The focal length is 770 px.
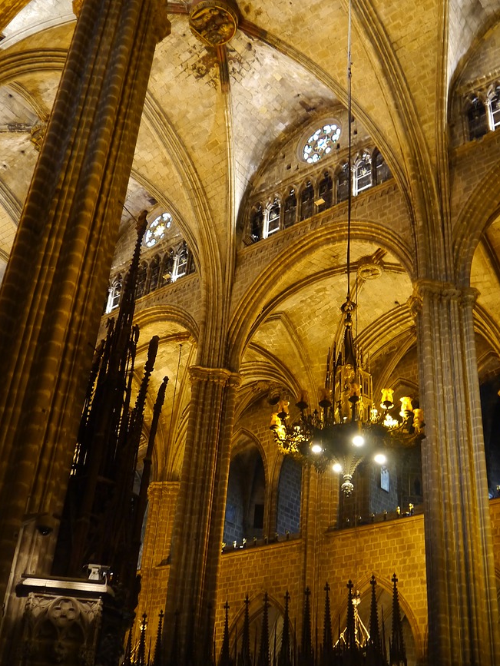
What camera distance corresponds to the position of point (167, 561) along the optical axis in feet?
69.3

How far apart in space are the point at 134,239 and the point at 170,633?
11.3 metres

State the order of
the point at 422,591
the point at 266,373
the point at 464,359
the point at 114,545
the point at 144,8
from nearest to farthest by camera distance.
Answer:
1. the point at 114,545
2. the point at 144,8
3. the point at 464,359
4. the point at 422,591
5. the point at 266,373

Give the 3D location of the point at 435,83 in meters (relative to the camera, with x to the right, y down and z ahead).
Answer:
(3.51, -4.72, 14.59)

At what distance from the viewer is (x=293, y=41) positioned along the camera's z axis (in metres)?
16.0

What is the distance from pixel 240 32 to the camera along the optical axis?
53.6 feet

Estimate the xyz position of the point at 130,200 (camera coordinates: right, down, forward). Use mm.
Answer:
(-3173, -3521, 20661)

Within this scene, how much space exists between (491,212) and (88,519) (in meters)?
9.68

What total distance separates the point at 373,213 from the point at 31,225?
9.27m

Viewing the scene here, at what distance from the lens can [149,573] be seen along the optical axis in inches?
837

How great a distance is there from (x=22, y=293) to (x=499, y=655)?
8.26m

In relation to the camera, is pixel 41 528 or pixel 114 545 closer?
pixel 41 528

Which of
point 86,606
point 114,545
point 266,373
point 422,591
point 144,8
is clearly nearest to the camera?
point 86,606

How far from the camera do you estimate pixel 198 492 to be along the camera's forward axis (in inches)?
583

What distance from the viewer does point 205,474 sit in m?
15.0

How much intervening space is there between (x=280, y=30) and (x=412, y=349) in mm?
8789

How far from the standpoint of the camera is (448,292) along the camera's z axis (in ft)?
43.7

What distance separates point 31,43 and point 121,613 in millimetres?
12227

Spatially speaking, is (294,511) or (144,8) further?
(294,511)

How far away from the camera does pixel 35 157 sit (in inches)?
755

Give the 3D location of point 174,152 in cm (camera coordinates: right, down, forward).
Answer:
(-171, -410, 1761)

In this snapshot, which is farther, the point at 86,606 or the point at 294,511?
the point at 294,511

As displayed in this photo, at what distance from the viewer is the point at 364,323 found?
1964 cm
